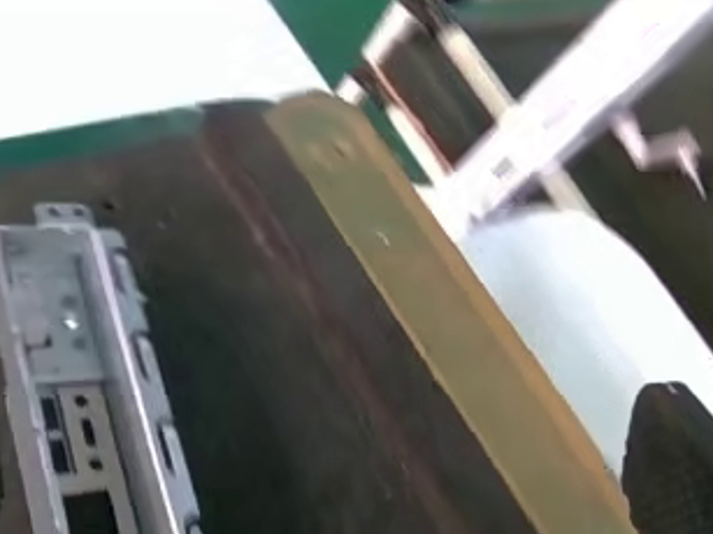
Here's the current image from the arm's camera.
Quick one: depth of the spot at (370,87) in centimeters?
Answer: 123.8 cm
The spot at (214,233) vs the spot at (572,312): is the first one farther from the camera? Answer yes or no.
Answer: no
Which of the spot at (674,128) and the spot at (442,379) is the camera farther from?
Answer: the spot at (674,128)
